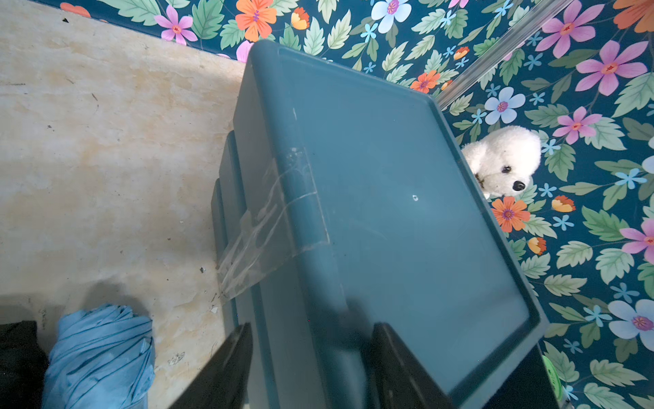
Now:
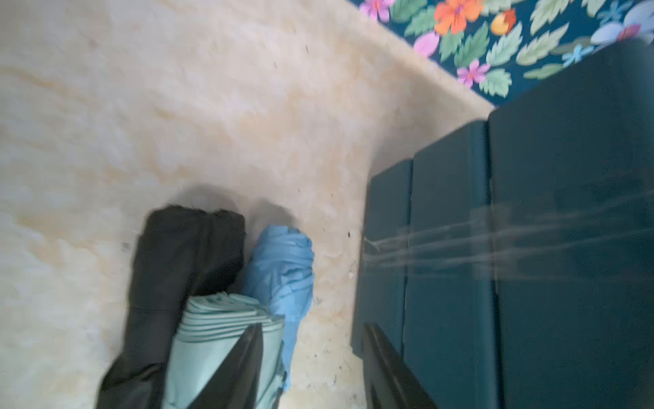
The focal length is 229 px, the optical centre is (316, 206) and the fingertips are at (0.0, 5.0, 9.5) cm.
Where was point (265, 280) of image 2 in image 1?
[53, 388]
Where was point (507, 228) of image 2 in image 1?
[252, 232]
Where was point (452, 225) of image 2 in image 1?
[238, 239]
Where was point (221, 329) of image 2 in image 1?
out of view
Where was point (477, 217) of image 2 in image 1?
[242, 228]
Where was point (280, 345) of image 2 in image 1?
out of view
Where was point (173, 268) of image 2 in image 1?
out of view
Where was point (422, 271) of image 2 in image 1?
[237, 289]
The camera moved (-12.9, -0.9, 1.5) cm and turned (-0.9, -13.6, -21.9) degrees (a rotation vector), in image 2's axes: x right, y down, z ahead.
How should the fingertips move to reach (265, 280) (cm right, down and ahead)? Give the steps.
In image 1: (53, 388)
Lens distortion: small
With the camera's turn undone = (53, 388) rotated by (0.9, 13.6, 21.9) degrees = (120, 267)
Disparity in x = 120 − 265 = -145 px
Pixels from centre = 120 − 316 = -196 px
Depth = (focal length × move right − pixels from centre × move ahead) / disparity = (229 × (-12.9) − (-196) × 1.5) / (-145) = (-2954.1 − (-294)) / (-145) = -2660.1 / (-145) = 18.3 cm
Right of the camera ≈ -4.1 cm
Down from the camera ≈ 5.5 cm
From the fingertips = (right, down, depth) − fingertips = (-4.1, 5.5, 18.3) − (0.0, 5.0, 9.5) = (-4.1, 0.5, 8.8) cm
Between the fingers? no
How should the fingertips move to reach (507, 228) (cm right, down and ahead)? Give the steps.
In image 1: (252, 232)
Lens distortion: small
With the camera's turn undone = (252, 232) rotated by (0.9, 13.6, 21.9) degrees = (303, 213)
Disparity in x = 303 − 507 = -204 px
Pixels from centre = 303 − 316 = -13 px
Depth = (focal length × move right − pixels from centre × move ahead) / disparity = (229 × (-12.9) − (-13) × 1.5) / (-204) = (-2954.1 − (-19.5)) / (-204) = -2934.6 / (-204) = 14.4 cm
Right of the camera = (x − centre x) × depth / focal length = (507 − 316) × 14.4 / 229 = 12.0 cm
Down from the camera = (y − centre y) × depth / focal length = (228 − 206) × 14.4 / 229 = 1.4 cm
From the fingertips = (right, down, depth) − fingertips = (12.0, 1.4, 14.4) − (0.0, 5.0, 9.5) = (12.0, -3.6, 4.9) cm
Between the fingers? no
